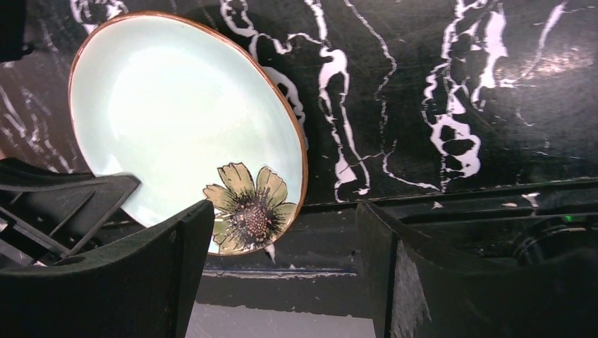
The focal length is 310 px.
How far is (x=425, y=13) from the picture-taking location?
16.4cm

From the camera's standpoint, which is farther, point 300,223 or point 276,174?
point 300,223

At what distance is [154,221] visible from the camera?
282 mm

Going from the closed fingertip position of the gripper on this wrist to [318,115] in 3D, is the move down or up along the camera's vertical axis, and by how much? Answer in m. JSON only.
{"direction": "up", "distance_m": 0.057}

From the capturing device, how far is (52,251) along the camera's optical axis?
0.836 ft

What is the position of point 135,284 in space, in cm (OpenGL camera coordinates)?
(-4.2, -2.9, -7.8)

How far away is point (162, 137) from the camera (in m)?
0.251

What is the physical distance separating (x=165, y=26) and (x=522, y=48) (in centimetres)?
20.2

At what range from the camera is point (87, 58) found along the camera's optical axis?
0.213m

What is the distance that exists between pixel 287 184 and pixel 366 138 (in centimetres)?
6.5

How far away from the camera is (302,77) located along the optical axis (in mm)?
205

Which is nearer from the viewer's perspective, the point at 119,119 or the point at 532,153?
the point at 532,153

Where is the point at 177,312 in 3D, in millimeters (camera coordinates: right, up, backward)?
(-42, -49, -105)

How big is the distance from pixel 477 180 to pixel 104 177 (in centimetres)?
29.5

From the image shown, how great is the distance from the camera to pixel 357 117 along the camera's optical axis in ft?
0.668

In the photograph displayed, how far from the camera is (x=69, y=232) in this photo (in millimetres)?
263

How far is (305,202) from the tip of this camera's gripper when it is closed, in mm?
104

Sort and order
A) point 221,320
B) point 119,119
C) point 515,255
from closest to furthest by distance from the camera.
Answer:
1. point 515,255
2. point 119,119
3. point 221,320

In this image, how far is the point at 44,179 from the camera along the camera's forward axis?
0.263 meters

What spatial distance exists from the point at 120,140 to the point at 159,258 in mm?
207

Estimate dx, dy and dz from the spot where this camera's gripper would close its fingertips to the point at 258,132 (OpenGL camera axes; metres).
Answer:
(-0.022, 0.047, -0.071)

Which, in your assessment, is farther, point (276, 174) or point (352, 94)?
point (276, 174)

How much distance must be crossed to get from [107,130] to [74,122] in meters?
0.024

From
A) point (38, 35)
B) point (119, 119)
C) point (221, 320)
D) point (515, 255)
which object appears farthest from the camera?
point (221, 320)

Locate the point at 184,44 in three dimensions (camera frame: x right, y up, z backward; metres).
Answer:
(-0.075, 0.084, -0.199)

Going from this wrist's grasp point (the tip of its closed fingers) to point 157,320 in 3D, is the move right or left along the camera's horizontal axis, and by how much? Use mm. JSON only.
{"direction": "left", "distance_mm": 35}

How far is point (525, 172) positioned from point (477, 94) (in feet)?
0.185
